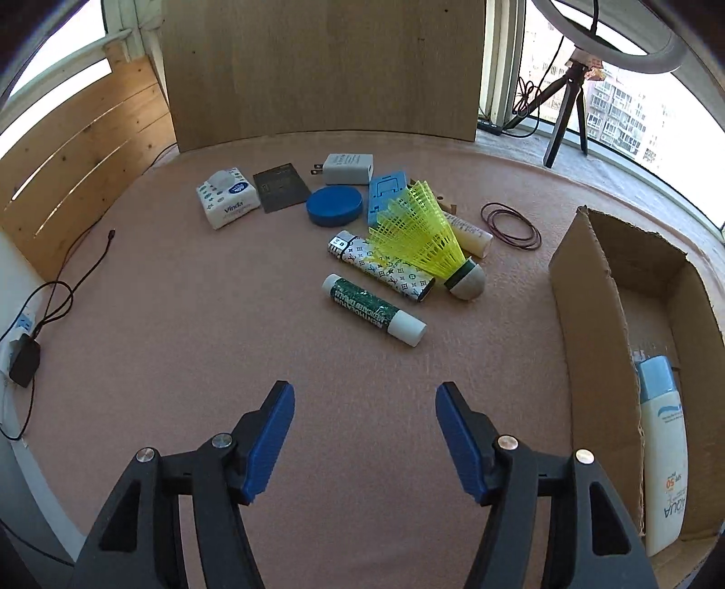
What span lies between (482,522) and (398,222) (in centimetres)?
18.8

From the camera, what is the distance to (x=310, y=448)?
5.42 inches

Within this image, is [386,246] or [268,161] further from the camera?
[268,161]

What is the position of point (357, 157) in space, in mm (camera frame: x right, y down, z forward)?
(-6, -159, 253)

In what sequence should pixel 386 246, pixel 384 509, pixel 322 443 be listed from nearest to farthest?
pixel 384 509 < pixel 322 443 < pixel 386 246

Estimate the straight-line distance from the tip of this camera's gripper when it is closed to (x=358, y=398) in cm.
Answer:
2.6

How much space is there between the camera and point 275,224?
23.7 cm

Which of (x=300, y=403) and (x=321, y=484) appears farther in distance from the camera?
(x=300, y=403)

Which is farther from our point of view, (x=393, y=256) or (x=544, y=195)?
(x=544, y=195)

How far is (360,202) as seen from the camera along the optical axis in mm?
227

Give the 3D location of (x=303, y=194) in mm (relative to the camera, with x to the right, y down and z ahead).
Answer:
(-61, -120, 259)

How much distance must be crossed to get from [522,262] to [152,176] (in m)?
0.60

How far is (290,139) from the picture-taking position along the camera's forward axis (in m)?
0.35

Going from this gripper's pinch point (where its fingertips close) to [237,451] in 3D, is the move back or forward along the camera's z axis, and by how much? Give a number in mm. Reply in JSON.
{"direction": "back", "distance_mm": 61}

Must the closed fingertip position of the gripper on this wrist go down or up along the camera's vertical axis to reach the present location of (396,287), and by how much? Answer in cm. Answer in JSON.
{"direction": "up", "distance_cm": 5.4}

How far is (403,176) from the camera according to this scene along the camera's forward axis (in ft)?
0.80

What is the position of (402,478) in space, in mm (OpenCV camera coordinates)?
(20, 85, 126)

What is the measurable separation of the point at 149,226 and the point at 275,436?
0.34 meters

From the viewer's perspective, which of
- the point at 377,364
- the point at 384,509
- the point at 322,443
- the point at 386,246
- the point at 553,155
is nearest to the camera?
the point at 384,509

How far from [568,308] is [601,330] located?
0.05 metres

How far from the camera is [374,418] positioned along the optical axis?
0.14m

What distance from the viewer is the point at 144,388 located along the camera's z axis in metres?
0.16

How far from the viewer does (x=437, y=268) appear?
17.5 centimetres

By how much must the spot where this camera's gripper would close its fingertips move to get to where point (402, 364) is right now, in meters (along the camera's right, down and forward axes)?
(0.022, -0.007, 0.032)

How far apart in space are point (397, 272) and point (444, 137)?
0.29m

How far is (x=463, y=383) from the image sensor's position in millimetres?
152

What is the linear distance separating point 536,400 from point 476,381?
0.138 ft
